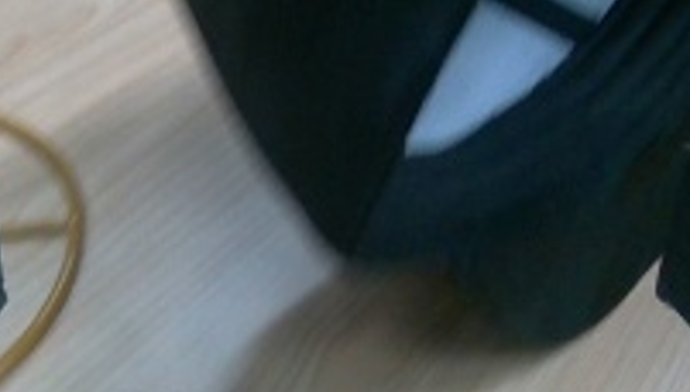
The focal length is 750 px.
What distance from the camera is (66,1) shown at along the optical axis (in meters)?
0.370

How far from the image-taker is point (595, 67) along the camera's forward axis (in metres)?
0.222

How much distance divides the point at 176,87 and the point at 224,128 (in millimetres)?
36

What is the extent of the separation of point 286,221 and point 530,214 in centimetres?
10.6

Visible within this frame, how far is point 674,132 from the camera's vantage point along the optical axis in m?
0.222

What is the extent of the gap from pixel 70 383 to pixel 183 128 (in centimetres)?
12.3

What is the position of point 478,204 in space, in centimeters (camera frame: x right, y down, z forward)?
(3.2, 0.2, 18.8)

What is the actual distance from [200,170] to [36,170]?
0.065 m

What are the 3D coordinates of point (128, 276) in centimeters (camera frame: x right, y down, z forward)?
(-7.6, 2.8, 25.6)

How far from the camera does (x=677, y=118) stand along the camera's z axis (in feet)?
0.728

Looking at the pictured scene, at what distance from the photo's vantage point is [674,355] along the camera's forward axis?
0.261 metres

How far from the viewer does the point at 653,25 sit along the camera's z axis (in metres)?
0.222

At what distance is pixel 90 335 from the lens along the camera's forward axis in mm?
238

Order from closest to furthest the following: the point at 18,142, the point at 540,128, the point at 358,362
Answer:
the point at 540,128 < the point at 358,362 < the point at 18,142

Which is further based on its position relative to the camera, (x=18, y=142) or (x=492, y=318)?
(x=18, y=142)

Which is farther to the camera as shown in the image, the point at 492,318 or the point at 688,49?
the point at 492,318

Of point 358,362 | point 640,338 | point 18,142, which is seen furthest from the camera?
point 18,142

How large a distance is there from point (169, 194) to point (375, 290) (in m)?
0.087

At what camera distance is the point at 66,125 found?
0.304 m

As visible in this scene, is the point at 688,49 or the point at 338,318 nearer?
the point at 688,49

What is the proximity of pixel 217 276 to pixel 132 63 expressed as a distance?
13.2 centimetres

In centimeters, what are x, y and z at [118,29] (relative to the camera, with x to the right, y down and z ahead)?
(-11.3, -8.3, 35.7)

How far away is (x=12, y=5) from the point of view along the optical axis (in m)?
0.363
